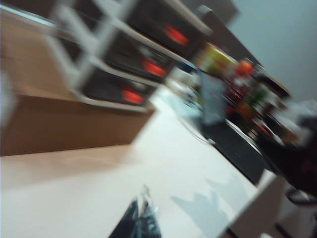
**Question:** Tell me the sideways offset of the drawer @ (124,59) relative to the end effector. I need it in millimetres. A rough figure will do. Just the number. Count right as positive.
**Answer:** -40

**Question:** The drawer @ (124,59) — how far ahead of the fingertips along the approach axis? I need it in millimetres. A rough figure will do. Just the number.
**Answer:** 215

